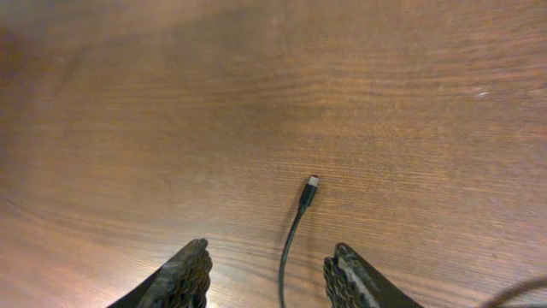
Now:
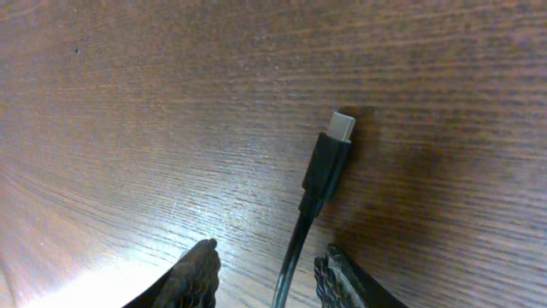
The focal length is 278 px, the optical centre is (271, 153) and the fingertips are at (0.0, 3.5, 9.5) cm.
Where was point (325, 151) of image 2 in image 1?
[307, 188]
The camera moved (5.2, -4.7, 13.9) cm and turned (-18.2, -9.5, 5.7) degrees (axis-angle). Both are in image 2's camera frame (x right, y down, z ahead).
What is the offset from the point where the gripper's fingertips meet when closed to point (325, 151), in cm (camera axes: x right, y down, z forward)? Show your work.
In image 1: (307, 188)
Lens distortion: small
Without the rotation = (307, 188) rotated by (18.2, 9.5, -5.7) degrees = (355, 92)
Parallax in y = 92 - 151 = -59 px
Pixels from centre = 92 - 153 = -61 px
Depth = (focal length × move down - pixels from centre × move ahead) / parallax = (278 × (-4.7) - (-61) × 13.9) / (-59) = (-1306.6 - (-847.9)) / (-59) = -458.7 / (-59) = 7.8 cm
Right of the camera = (x - centre x) × depth / focal length = (325 - 271) × 7.8 / 278 = 1.5 cm
Down from the camera = (y - centre y) × depth / focal length = (151 - 153) × 7.8 / 278 = -0.1 cm
From the fingertips = (right, down, depth) - fingertips = (1.5, -0.1, 7.8) - (0.0, 3.5, 9.5) = (1.5, -3.6, -1.7) cm
Is that point where the fingertips would close? no
